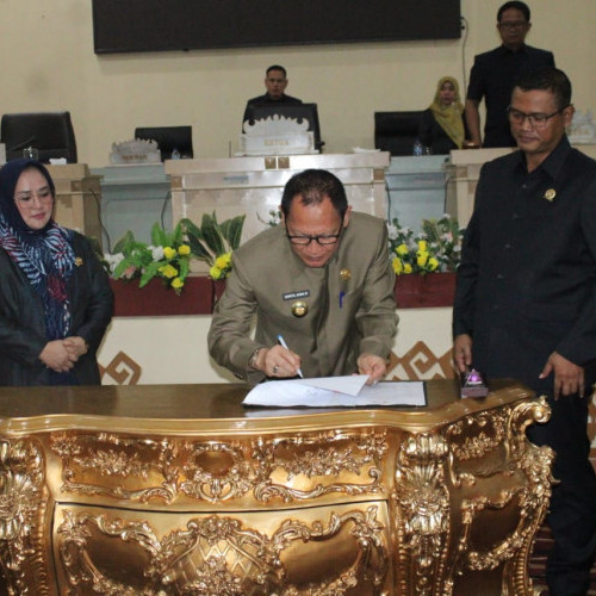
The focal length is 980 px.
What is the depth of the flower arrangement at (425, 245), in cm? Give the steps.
Edge pixels: (389, 245), (461, 245)
Actual span ≈ 30.9 cm
Span in pixels = 461 - 389 = 72 px
Depth = focal length * actual span / span in pixels = 980 * 30.9 / 72 = 420.6 cm
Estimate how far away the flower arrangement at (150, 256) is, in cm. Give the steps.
Edge pixels: (106, 256), (192, 256)
Actual span ≈ 35.8 cm
Span in pixels = 192 - 106 = 86 px
Depth = focal length * actual span / span in pixels = 980 * 35.8 / 86 = 408.0 cm
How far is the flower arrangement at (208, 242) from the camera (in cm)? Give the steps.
Edge pixels: (213, 212), (214, 280)
Actual span ≈ 29.1 cm
Span in pixels = sqrt((214 - 213)^2 + (280 - 212)^2) = 68 px
Depth = focal length * actual span / span in pixels = 980 * 29.1 / 68 = 419.4 cm
